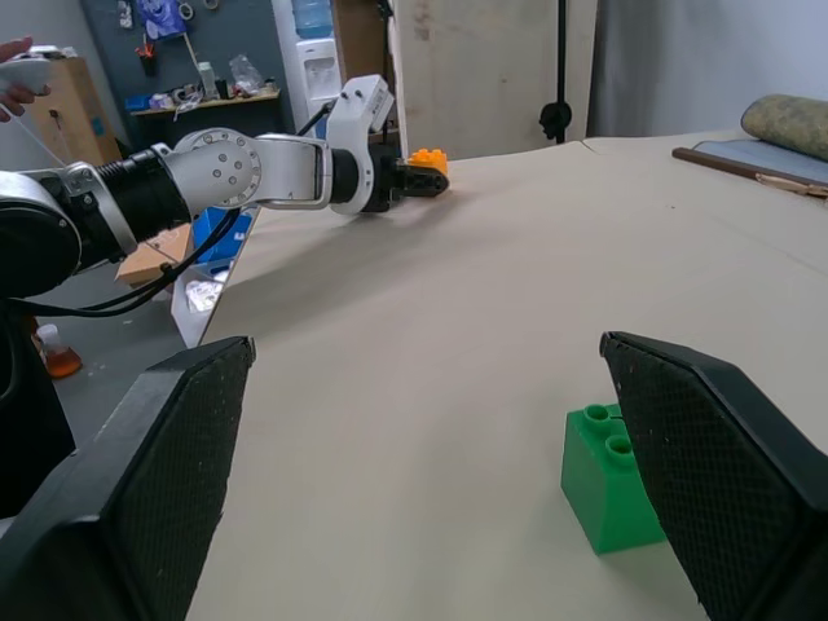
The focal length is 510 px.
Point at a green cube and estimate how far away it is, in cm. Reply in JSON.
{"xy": [602, 485], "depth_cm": 16.5}
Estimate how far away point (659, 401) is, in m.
0.08
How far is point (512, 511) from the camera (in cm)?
19.3
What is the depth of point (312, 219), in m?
0.51
